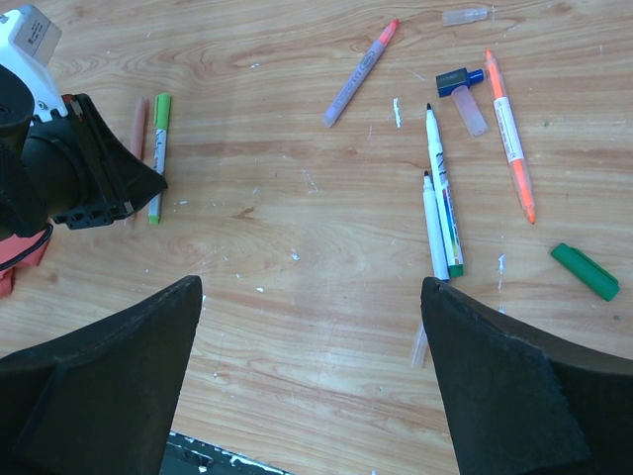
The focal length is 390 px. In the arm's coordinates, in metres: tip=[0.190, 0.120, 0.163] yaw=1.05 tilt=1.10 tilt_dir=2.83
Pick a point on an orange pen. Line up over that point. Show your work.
Orange pen: at (521, 180)
Where the gripper would land: (382, 297)
Error right in the picture ≈ 0.101 m
Error up in the picture ≈ 0.077 m
Picture right, in the arm's axes = (cos(yaw), sin(yaw)) = (cos(1.05), sin(1.05)) = (0.498, 0.867)
Picture up, in the arm's axes = (-sin(yaw), cos(yaw)) = (-0.867, 0.498)
Move = error right * picture right + error up * picture up = 0.101 * (0.498, 0.867) + 0.077 * (-0.867, 0.498) = (-0.016, 0.126) m
Target = tip + move = (0.190, 0.120) + (-0.016, 0.126) = (0.174, 0.246) m
Distance to move = sqrt((-0.016)^2 + 0.126^2) = 0.127 m
Lined up before the move (within 0.02 m)? 0.127 >= 0.02, so no
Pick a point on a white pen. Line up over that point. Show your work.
White pen: at (436, 150)
Where the gripper would land: (382, 297)
Error right in the picture ≈ 0.047 m
Error up in the picture ≈ 0.107 m
Picture right, in the arm's axes = (cos(yaw), sin(yaw)) = (cos(1.05), sin(1.05)) = (0.498, 0.867)
Picture up, in the arm's axes = (-sin(yaw), cos(yaw)) = (-0.867, 0.498)
Move = error right * picture right + error up * picture up = 0.047 * (0.498, 0.867) + 0.107 * (-0.867, 0.498) = (-0.069, 0.094) m
Target = tip + move = (0.190, 0.120) + (-0.069, 0.094) = (0.121, 0.214) m
Distance to move = sqrt((-0.069)^2 + 0.094^2) = 0.117 m
Lined up before the move (within 0.02 m)? 0.117 >= 0.02, so no
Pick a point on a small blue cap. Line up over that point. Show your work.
Small blue cap: at (449, 81)
Where the gripper would land: (382, 297)
Error right in the picture ≈ 0.060 m
Error up in the picture ≈ 0.159 m
Picture right, in the arm's axes = (cos(yaw), sin(yaw)) = (cos(1.05), sin(1.05)) = (0.498, 0.867)
Picture up, in the arm's axes = (-sin(yaw), cos(yaw)) = (-0.867, 0.498)
Move = error right * picture right + error up * picture up = 0.060 * (0.498, 0.867) + 0.159 * (-0.867, 0.498) = (-0.108, 0.131) m
Target = tip + move = (0.190, 0.120) + (-0.108, 0.131) = (0.082, 0.251) m
Distance to move = sqrt((-0.108)^2 + 0.131^2) = 0.170 m
Lined up before the move (within 0.02 m)? 0.170 >= 0.02, so no
